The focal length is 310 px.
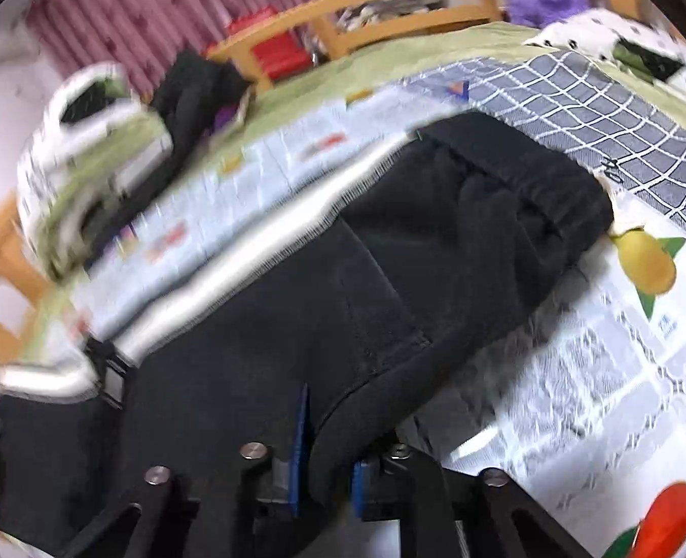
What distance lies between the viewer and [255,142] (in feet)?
1.857

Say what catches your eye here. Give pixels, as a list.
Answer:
- pants (321, 311)
- waistband (539, 179)

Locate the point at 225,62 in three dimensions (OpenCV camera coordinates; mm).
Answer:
(-289, -570, 626)

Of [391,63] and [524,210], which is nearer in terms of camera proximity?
[524,210]

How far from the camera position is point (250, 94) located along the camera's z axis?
842 millimetres

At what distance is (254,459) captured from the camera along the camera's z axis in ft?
0.233

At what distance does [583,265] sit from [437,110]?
0.978 feet

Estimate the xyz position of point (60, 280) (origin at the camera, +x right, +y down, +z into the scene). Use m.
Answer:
(-0.921, -0.026, 0.714)

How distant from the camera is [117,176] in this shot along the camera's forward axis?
55.2 centimetres

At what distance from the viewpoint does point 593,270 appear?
14.9 centimetres

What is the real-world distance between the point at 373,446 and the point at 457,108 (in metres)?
0.402

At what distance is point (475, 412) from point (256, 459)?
0.360 ft

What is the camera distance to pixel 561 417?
0.112 metres

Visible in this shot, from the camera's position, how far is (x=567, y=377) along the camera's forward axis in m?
0.123

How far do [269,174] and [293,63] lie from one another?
1497 millimetres

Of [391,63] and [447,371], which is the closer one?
[447,371]

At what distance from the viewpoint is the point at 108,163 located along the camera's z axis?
0.523 meters

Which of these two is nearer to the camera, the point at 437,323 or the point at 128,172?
the point at 437,323
